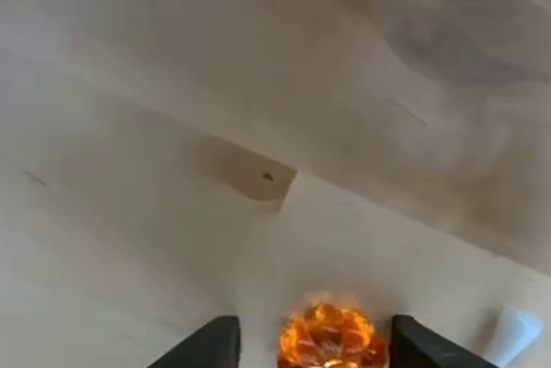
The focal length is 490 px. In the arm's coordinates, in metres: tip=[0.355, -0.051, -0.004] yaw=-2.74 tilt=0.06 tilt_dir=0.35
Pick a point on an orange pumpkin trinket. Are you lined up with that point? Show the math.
Orange pumpkin trinket: at (330, 355)
Where the gripper would land: (320, 341)
Error right in the picture ~ 0.003 m
Error up in the picture ~ -0.001 m
Picture right, in the arm's axes = (cos(yaw), sin(yaw)) = (cos(-2.74), sin(-2.74)) = (-0.920, -0.391)
Picture up, in the arm's axes = (-sin(yaw), cos(yaw)) = (0.391, -0.920)
Move = error right * picture right + error up * picture up = 0.003 * (-0.920, -0.391) + (-0.001) * (0.391, -0.920) = (-0.003, 0.000) m
Target = tip + move = (0.355, -0.051) + (-0.003, 0.000) = (0.352, -0.051) m
Distance to move = sqrt((-0.003)**2 + 0.000**2) = 0.003 m
Lined up (within 0.02 m)? 0.003 < 0.02, so yes
